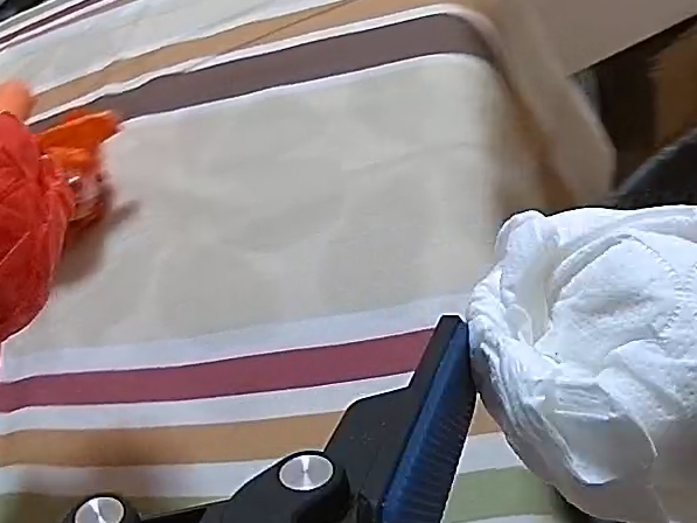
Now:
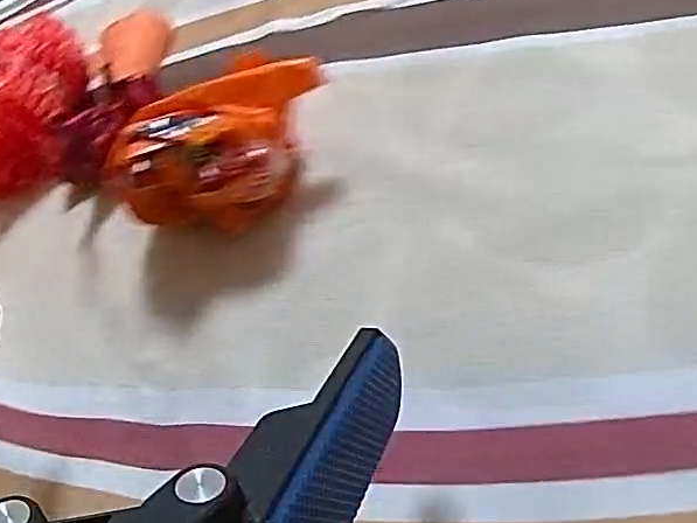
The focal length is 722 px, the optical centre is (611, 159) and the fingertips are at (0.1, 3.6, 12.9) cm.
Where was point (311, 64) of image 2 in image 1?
[113, 115]
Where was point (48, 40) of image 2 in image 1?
out of view
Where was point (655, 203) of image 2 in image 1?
[341, 203]
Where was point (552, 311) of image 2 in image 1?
[260, 281]
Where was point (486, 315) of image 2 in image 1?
[216, 288]
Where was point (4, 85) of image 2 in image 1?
out of view
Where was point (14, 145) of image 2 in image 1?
out of view
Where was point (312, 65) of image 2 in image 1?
[114, 116]
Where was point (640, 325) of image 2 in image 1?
[313, 287]
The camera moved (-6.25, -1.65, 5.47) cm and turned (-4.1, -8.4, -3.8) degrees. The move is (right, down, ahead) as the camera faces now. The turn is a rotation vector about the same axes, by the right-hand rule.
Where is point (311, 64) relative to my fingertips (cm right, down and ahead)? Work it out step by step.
Match in image 1: (113, 115)
Lens distortion: too large to triangulate
Depth ≈ 17.4 cm
Right of the camera ≈ -7.8 cm
Down from the camera ≈ -2.4 cm
Offset = (right, down, depth) - fingertips = (-7.8, -2.4, 17.4) - (0.1, 3.6, 12.9) = (-7.9, -6.0, 4.5) cm
Would the fingertips close on that exact spot? no
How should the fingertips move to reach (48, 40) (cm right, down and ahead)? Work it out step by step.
Match in image 1: out of view, so can't triangulate
Depth ≈ 20.9 cm
Right of the camera ≈ -21.4 cm
Down from the camera ≈ -4.5 cm
Offset = (right, down, depth) - fingertips = (-21.4, -4.5, 20.9) - (0.1, 3.6, 12.9) = (-21.5, -8.1, 8.0) cm
Would the fingertips close on that exact spot? no
